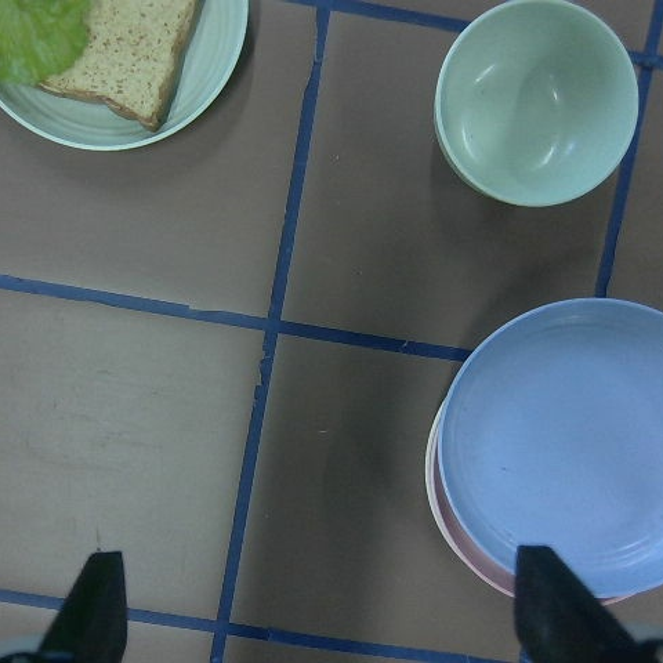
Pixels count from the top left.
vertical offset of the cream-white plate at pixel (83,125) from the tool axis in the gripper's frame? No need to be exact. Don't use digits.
Up seventeen centimetres
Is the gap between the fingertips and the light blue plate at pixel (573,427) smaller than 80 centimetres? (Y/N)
Y
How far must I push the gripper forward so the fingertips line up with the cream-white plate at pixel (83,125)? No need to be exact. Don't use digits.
Thirty-two centimetres
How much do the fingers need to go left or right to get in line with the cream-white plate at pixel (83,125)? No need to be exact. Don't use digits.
Left fifteen centimetres
